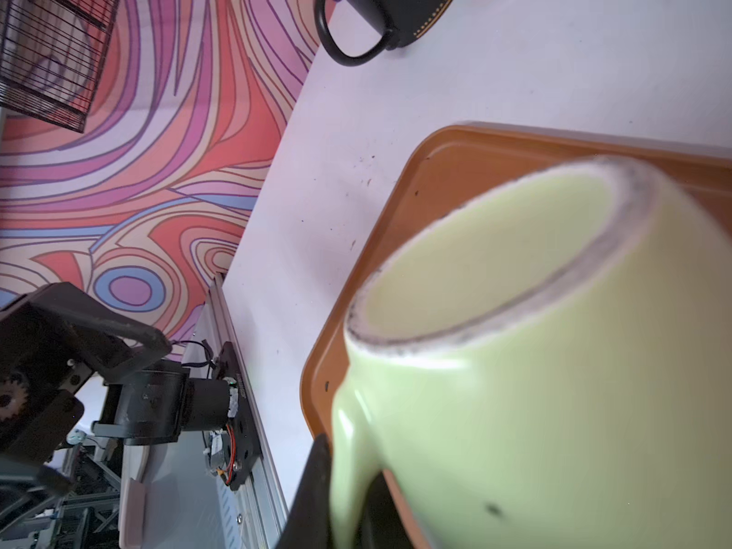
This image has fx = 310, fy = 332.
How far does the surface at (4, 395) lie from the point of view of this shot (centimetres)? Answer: 14 centimetres
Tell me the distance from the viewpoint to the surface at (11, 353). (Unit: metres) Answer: 0.14 metres
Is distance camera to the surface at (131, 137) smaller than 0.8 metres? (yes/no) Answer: yes
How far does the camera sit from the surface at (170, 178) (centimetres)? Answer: 53 centimetres
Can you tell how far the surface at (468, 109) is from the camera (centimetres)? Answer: 25 centimetres
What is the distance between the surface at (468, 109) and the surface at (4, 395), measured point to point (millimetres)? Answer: 341 millimetres
